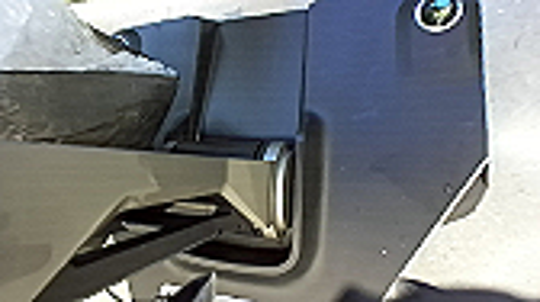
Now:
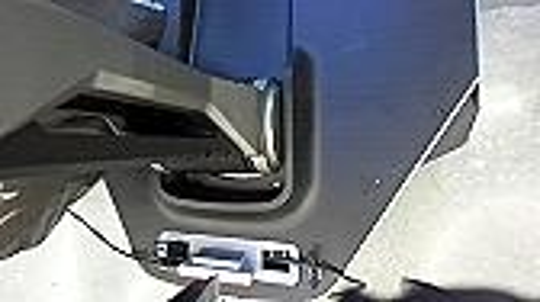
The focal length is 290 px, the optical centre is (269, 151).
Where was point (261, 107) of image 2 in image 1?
[274, 177]
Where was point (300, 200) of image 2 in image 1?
[307, 267]
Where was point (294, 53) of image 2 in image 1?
[306, 116]
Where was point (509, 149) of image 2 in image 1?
[520, 212]
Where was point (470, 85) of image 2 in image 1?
[480, 165]
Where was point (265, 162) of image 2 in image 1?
[274, 232]
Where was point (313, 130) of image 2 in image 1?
[322, 196]
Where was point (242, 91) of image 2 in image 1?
[256, 168]
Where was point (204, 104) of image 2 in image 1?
[220, 185]
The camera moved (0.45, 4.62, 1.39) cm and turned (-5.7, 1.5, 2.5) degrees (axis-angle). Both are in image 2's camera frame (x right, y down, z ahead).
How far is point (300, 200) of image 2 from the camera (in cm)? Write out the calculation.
Match in image 1: (307, 267)
Lens distortion: small
Corrected for the turn = (307, 267) rotated by (5.7, -1.5, -2.5) degrees = (302, 233)
Shift in y = 233 - 200 = 33 px
Pixels from centre = 233 - 151 = 82 px
Depth = (focal length × move down - pixels from centre × move ahead) / shift = (290 × 4.62 - 82 × 1.39) / 33 = (1339.8 - 113.98) / 33 = 1225.82 / 33 = 37.1 cm
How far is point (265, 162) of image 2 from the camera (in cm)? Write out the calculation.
Match in image 1: (274, 232)
Lens distortion: small
Corrected for the turn = (274, 232) rotated by (5.7, -1.5, -2.5) degrees = (269, 202)
Shift in y = 202 - 162 = 40 px
Pixels from centre = 202 - 151 = 51 px
Depth = (focal length × move down - pixels from centre × move ahead) / shift = (290 × 4.62 - 51 × 1.39) / 40 = (1339.8 - 70.89) / 40 = 1268.91 / 40 = 31.7 cm
